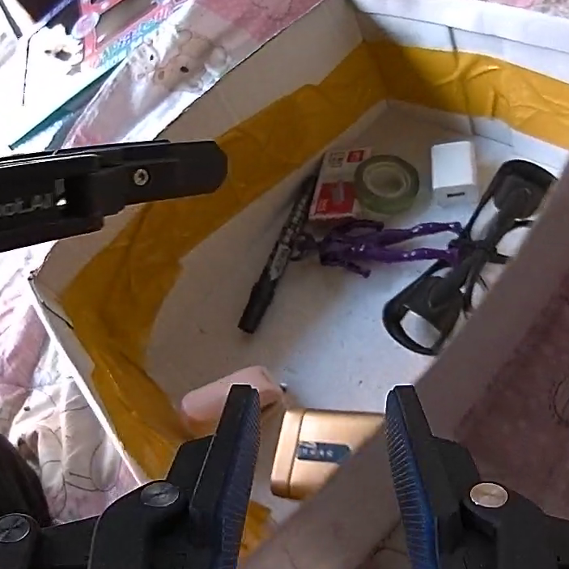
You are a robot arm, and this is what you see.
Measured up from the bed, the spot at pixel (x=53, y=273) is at 0.103 m.
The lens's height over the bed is 0.265 m.
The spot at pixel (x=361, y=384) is 0.000 m above the bed.
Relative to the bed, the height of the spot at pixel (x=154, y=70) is 0.033 m.
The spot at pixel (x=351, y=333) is 0.000 m above the bed.
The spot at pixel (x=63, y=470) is 0.020 m above the bed.
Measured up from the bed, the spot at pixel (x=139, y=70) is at 0.040 m.
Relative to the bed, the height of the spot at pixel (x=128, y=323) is 0.031 m.
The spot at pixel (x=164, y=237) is 0.059 m above the bed.
